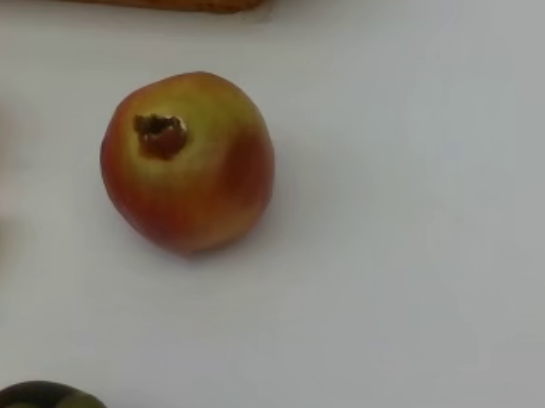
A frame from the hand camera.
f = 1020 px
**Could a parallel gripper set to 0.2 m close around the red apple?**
Yes.

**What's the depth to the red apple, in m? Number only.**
0.40

